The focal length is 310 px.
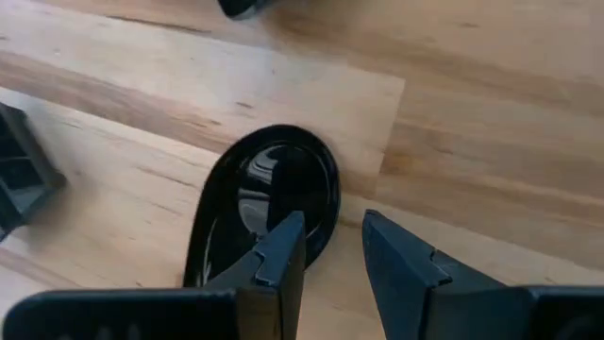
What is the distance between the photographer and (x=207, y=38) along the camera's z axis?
0.407 ft

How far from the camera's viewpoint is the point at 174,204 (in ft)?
0.45

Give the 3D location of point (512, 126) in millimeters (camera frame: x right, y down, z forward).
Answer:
(67, -14, 99)

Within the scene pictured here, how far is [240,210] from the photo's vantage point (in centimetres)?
12.3

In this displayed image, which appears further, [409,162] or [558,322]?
[409,162]

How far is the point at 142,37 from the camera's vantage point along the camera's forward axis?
133 millimetres

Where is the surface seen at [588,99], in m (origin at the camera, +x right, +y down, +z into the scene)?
(0.086, -0.022, 0.092)

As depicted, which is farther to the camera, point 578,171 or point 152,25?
point 152,25

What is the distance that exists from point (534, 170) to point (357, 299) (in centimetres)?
7.7

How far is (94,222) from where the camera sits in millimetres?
152

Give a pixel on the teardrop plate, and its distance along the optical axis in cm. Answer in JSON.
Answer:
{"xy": [269, 203], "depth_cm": 12.0}

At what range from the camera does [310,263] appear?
117mm

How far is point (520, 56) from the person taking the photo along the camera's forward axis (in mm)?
96

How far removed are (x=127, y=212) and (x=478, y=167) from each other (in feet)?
0.50

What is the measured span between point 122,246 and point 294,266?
0.383 feet

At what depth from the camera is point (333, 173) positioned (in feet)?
0.37

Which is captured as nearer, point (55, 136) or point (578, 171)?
point (578, 171)

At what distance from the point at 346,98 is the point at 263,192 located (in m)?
0.05
